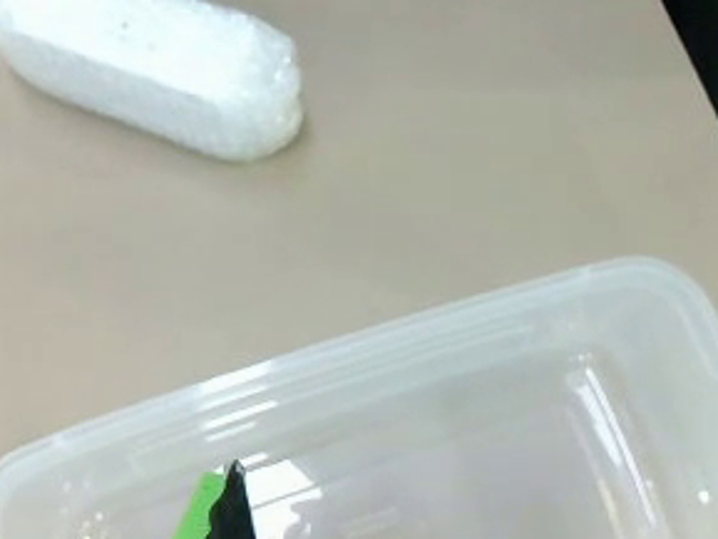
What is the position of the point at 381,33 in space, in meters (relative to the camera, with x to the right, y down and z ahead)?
(0.012, -0.137, 0.514)

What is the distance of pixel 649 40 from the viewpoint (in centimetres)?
52.1

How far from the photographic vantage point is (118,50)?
16.61 inches

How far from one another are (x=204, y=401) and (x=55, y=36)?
19.7 cm

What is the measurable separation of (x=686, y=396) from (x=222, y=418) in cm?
21.4

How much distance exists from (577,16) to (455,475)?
11.13 inches

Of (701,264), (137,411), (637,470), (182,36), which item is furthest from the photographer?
(701,264)

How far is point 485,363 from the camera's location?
45.2cm

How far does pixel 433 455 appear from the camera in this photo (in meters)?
0.45

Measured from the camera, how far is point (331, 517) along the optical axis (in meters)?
0.44

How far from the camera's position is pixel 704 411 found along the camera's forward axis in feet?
1.27

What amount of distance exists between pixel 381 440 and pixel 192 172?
176 mm

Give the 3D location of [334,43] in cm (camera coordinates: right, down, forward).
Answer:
(-1.6, -13.0, 51.1)

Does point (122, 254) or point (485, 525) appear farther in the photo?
point (122, 254)

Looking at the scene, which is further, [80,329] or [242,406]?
[80,329]

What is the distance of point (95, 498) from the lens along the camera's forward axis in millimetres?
430

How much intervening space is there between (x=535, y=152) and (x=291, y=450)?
21.1cm

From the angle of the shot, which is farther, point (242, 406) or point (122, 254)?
point (122, 254)

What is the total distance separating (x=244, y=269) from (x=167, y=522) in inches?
5.39

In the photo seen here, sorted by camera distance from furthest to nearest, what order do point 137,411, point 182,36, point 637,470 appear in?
point 637,470, point 182,36, point 137,411

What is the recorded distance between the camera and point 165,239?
0.47 meters

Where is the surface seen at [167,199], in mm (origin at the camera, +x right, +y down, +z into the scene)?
(-104, -37, 481)

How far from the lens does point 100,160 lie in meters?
0.49
